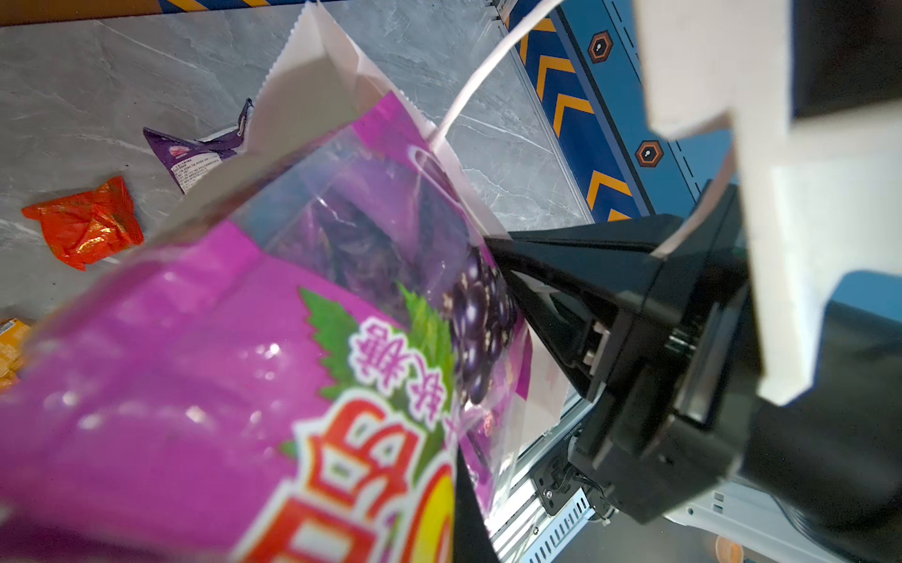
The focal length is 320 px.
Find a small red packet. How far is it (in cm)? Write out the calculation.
Location: (89, 224)
Opposite edges: (73, 195), (95, 261)
Size in the image = √((95 - 73)² + (261 - 195)²) = 70 px
True size ≈ 6.9 cm
Distance = focal length · true size / size in the image = 320 · 6.9 / 70 = 31.5 cm
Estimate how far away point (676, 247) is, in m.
0.103
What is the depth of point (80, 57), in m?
0.358
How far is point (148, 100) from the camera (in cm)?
37.7
